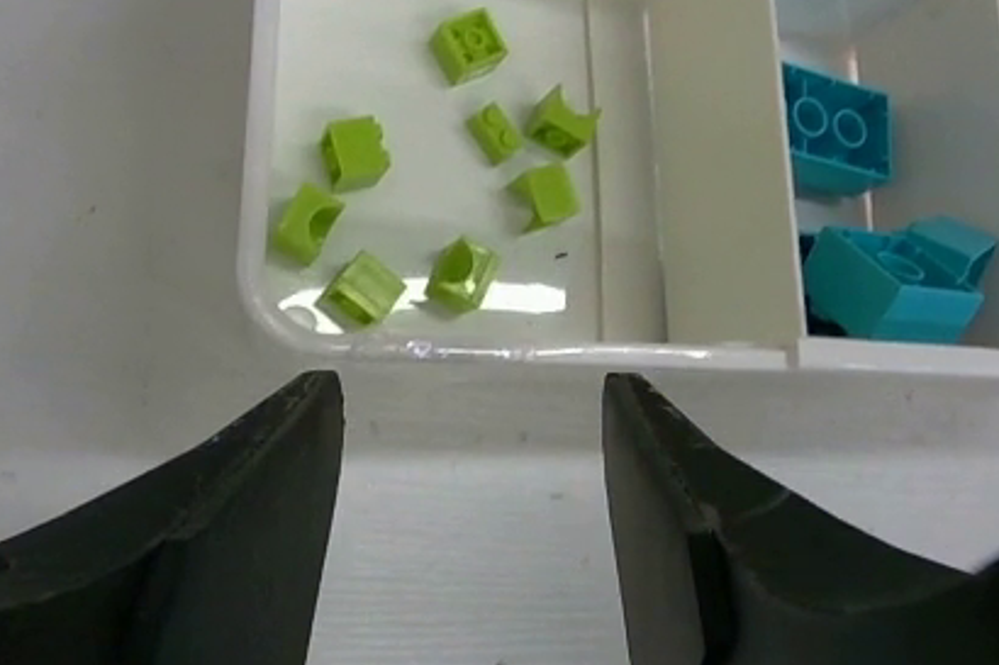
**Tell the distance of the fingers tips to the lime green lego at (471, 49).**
Approx. 15.5 cm.

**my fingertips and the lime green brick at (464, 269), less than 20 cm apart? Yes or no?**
Yes.

